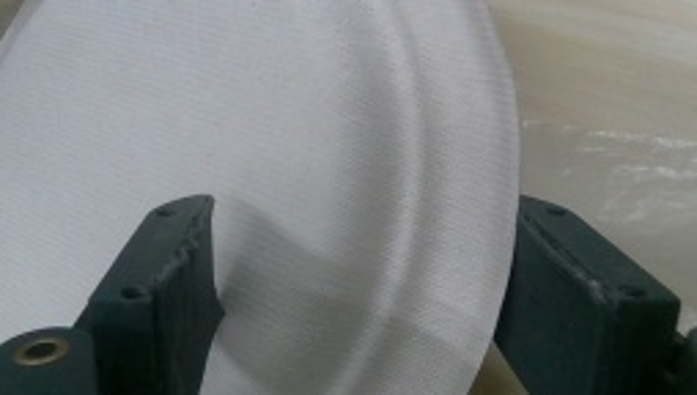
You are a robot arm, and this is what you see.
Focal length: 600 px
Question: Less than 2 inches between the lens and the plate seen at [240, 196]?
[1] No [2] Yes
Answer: 1

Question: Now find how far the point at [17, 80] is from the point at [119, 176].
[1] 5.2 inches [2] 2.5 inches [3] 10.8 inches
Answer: 2

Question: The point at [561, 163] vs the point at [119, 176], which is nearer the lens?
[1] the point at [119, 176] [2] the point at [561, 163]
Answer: 1

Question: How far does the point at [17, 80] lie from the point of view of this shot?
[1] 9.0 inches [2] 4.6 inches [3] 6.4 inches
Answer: 3

